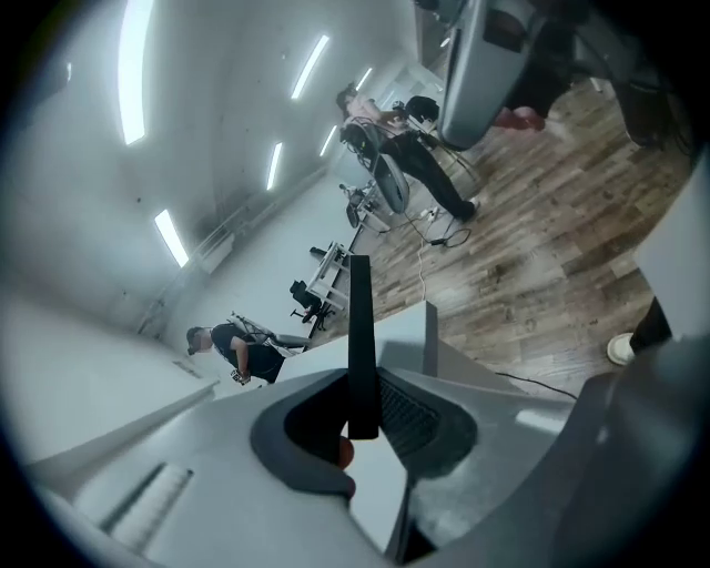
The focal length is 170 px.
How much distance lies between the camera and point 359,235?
204.81 inches

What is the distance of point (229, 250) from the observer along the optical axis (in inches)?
127.05

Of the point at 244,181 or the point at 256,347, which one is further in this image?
the point at 244,181

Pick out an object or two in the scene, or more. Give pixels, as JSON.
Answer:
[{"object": "brown wooden floor", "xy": [533, 222]}]

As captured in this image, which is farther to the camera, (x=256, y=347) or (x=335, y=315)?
(x=335, y=315)

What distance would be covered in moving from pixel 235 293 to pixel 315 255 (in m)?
2.301

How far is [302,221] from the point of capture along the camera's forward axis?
4819mm

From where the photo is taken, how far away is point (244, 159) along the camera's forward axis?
2.603m

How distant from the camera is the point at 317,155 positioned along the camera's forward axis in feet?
17.176

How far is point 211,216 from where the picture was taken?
2.652 m

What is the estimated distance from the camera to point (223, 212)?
2883mm

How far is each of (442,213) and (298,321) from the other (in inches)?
135.92

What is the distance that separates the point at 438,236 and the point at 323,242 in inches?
156.37

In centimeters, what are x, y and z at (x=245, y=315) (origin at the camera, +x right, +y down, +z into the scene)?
(-233.4, 62.3, 313.1)

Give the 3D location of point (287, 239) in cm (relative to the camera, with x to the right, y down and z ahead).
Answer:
(-190.1, -130.8, 435.8)

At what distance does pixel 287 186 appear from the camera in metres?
4.698

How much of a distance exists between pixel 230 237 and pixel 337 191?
4682 mm

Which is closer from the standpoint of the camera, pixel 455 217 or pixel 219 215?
pixel 455 217
